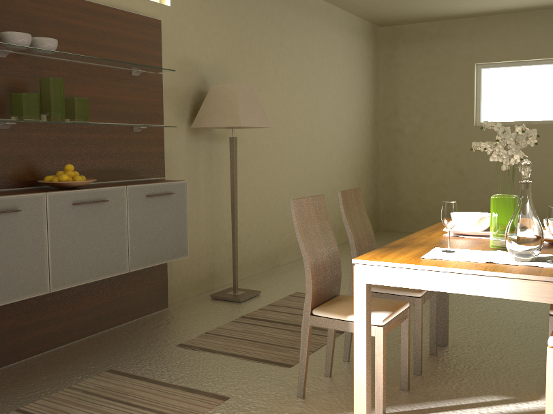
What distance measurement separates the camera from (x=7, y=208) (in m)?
3.21

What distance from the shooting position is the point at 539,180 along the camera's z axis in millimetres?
7785

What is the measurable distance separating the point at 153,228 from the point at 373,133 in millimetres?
5123

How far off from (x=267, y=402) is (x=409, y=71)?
6490mm

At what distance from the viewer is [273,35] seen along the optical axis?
6.15 m

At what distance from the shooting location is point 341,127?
7.68 meters

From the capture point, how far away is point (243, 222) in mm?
5813

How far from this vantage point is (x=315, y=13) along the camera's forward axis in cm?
692

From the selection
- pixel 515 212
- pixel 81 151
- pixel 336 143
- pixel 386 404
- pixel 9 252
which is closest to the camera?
pixel 515 212

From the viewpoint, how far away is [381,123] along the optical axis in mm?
8813

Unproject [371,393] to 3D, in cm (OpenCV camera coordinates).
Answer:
(49, 97, 314)

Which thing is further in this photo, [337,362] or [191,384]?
[337,362]

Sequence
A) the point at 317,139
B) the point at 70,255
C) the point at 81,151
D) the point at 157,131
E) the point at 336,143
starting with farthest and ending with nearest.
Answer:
the point at 336,143 > the point at 317,139 > the point at 157,131 > the point at 81,151 > the point at 70,255

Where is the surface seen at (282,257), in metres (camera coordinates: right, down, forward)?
(0.07, 0.54, 6.50)

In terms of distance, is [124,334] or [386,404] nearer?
[386,404]

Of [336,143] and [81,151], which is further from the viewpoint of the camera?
[336,143]

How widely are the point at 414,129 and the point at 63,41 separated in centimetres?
576

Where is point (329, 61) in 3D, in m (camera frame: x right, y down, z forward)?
(0.64, -1.77, 7.28)

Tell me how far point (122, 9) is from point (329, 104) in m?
3.52

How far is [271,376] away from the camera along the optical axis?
340 centimetres

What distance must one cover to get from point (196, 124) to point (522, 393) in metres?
3.13

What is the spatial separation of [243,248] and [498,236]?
3.31 metres

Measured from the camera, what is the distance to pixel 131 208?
398 centimetres
